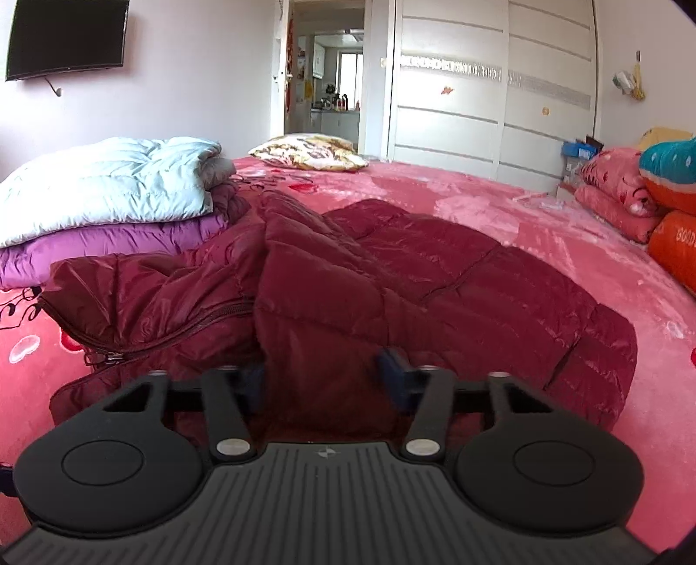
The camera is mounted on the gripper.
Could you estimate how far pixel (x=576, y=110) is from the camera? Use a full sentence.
Looking through the camera, pixel (x=576, y=110) is about 1598 mm away.
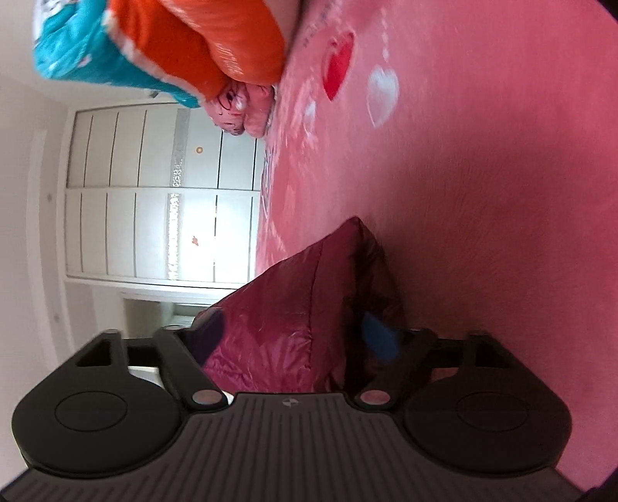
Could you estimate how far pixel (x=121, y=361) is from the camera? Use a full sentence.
Looking through the camera, pixel (x=121, y=361) is about 68 mm away.
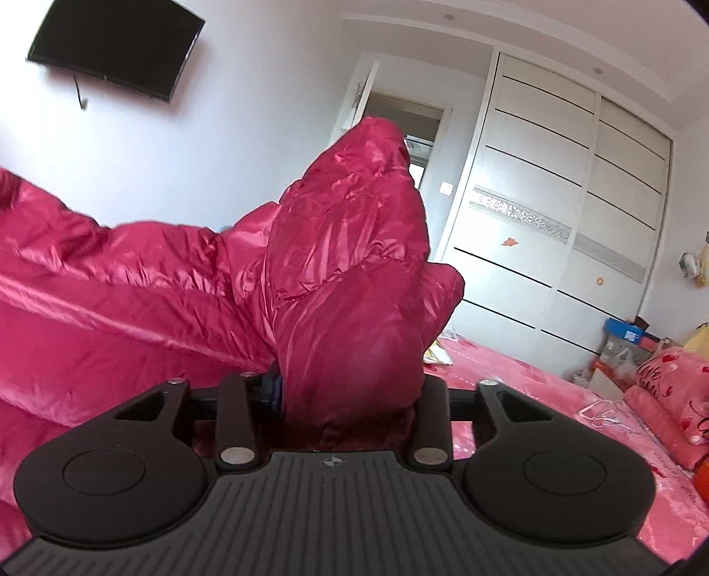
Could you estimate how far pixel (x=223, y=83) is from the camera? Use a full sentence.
Looking through the camera, pixel (x=223, y=83) is about 1352 mm away.
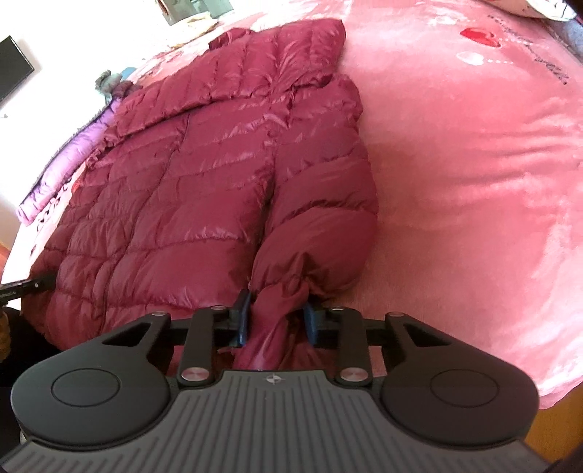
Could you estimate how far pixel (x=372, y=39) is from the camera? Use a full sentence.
Looking through the camera, pixel (x=372, y=39) is about 367 mm away.
